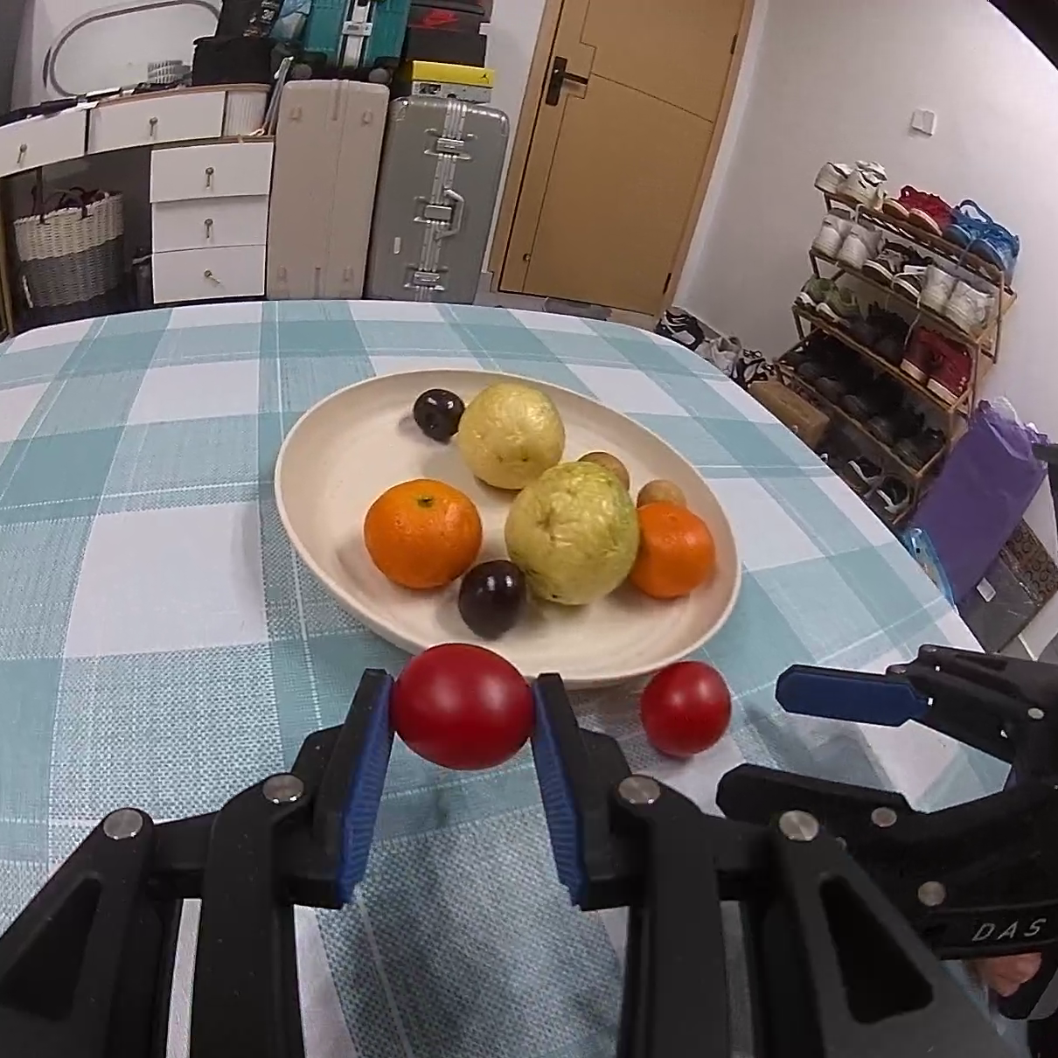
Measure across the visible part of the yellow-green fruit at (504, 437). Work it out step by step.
True size ≈ 5.4 cm
Edges: (468, 464), (552, 402)
Size in pixels = √((552 − 468)² + (464 − 402)²) = 104 px
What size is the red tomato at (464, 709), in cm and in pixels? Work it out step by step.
True size ≈ 3.2 cm
Edges: (413, 658), (511, 757)
Size in pixels = √((511 − 413)² + (757 − 658)²) = 139 px
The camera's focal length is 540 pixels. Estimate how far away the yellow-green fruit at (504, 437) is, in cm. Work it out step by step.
Distance = focal length × true size ÷ size in pixels = 540 × 5.4 ÷ 104 = 28.0 cm
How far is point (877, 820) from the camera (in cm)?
11.3
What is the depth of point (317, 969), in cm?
11.5
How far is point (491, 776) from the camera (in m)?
0.176
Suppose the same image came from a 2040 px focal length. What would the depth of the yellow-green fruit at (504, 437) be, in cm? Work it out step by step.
Distance = focal length × true size ÷ size in pixels = 2040 × 5.4 ÷ 104 = 105.9 cm
